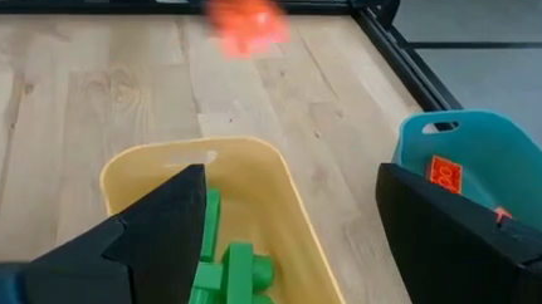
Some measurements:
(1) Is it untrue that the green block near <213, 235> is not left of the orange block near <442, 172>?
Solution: yes
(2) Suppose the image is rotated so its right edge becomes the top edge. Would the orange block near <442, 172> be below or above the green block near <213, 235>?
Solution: above
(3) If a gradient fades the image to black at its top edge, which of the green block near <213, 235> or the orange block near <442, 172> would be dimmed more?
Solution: the orange block
